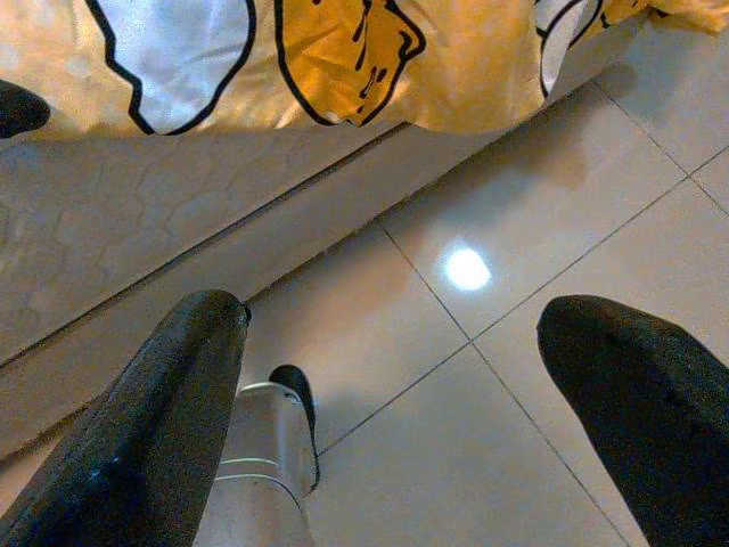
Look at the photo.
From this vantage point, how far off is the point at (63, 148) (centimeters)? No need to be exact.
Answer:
28cm
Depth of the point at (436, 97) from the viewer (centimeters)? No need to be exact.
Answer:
40cm
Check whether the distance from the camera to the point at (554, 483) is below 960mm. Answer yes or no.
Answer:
yes
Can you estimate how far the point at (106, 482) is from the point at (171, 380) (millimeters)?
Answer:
16mm
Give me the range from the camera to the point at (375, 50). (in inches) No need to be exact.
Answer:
14in
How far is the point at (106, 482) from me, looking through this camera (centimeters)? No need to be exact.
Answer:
5cm
